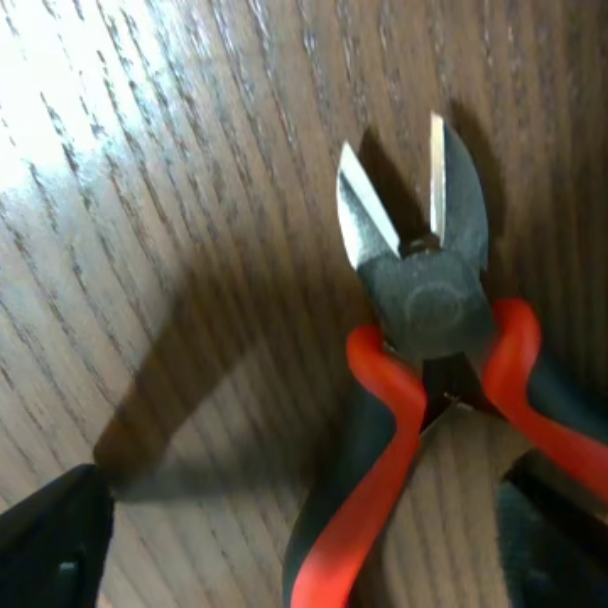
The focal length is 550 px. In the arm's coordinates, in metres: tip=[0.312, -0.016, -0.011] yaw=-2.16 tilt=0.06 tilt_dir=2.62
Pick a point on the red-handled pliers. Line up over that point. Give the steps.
Red-handled pliers: at (443, 331)
Spot straight below the gripper: (301, 498)
Error right in the picture ≈ 0.017 m
Error up in the picture ≈ 0.039 m
Picture right, in the arm's axes = (cos(yaw), sin(yaw)) = (cos(-2.16), sin(-2.16)) = (-0.556, -0.831)
Picture up, in the arm's axes = (-sin(yaw), cos(yaw)) = (0.831, -0.556)
Move = error right · picture right + error up · picture up = 0.017 · (-0.556, -0.831) + 0.039 · (0.831, -0.556) = (0.023, -0.036) m
Target = tip + move = (0.312, -0.016) + (0.023, -0.036) = (0.335, -0.052) m
Distance to move = √(0.023² + (-0.036)²) = 0.043 m
Already lined up (within 0.02 m)? 0.043 ≥ 0.02, so no
